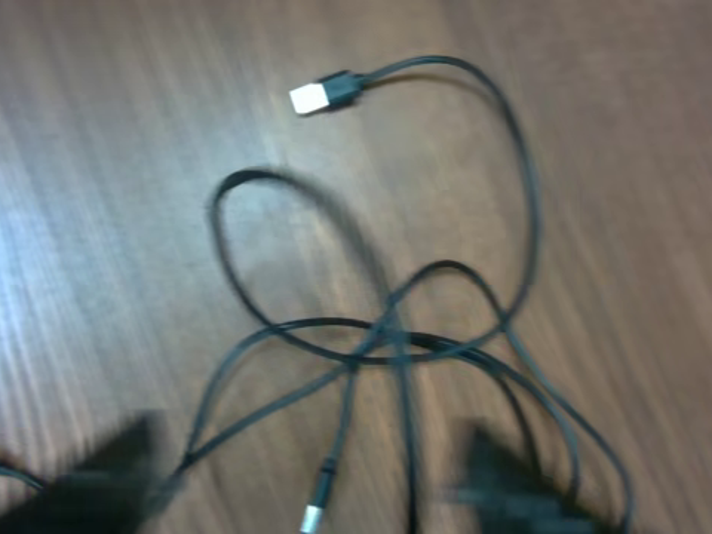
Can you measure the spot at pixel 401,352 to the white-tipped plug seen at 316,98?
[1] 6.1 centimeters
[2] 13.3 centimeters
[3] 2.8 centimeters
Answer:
2
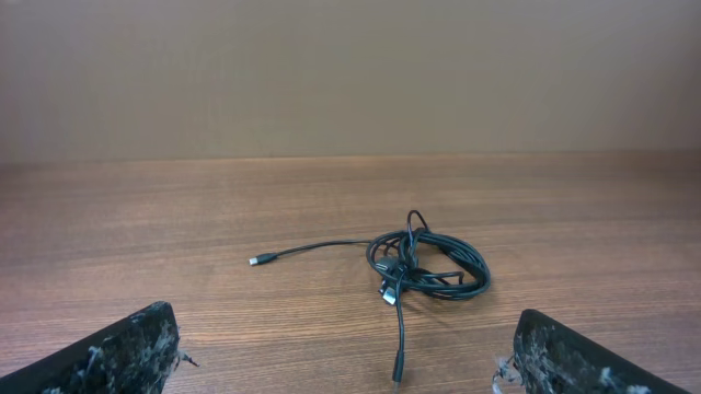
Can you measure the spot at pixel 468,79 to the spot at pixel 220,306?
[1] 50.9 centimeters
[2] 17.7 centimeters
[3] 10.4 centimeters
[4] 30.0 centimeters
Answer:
1
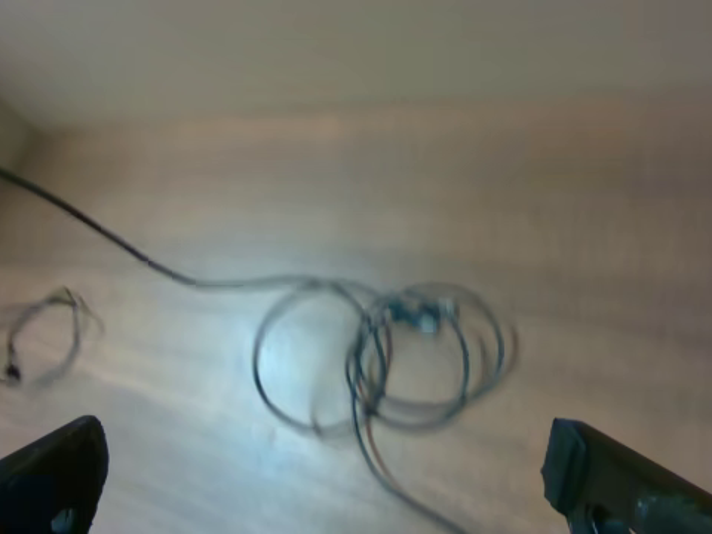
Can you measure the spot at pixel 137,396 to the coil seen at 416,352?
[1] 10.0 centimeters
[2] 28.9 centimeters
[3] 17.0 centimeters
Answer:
2
